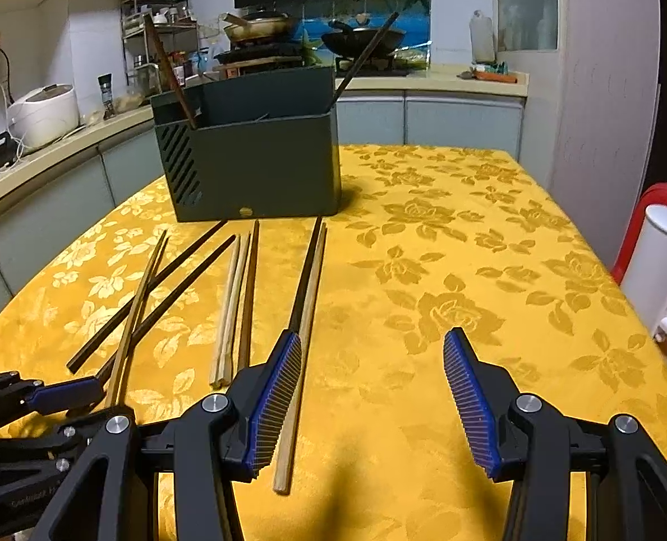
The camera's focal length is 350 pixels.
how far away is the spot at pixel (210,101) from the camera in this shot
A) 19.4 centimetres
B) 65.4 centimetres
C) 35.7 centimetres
C)
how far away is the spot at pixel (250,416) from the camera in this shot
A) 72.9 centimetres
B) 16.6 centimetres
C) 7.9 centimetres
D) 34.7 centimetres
C)
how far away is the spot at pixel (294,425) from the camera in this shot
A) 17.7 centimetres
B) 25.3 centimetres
A)
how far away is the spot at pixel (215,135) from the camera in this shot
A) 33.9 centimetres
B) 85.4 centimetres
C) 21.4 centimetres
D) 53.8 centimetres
A)
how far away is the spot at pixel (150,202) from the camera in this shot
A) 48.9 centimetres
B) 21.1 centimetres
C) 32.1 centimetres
A)
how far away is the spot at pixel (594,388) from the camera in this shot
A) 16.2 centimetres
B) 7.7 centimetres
A)
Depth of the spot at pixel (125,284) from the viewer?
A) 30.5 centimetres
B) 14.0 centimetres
A)
